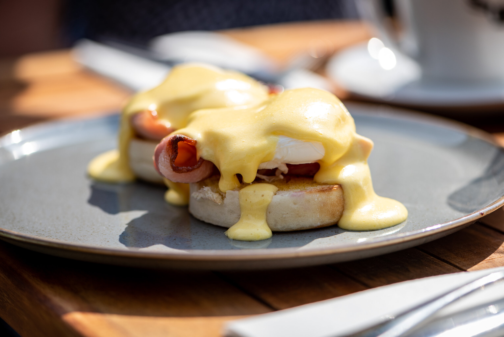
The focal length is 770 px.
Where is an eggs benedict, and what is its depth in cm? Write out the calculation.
Location: (277, 167)
Endpoints: (156, 151), (406, 209)
Size in pixels = sqrt((406 - 156)^2 + (209 - 151)^2) = 257 px
Physical size ≈ 14.0 cm
Depth = focal length * physical size / size in pixels = 770 * 14.0 / 257 = 41.9 cm
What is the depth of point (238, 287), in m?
0.36
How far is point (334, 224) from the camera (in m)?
0.42
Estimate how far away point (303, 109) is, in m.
0.42
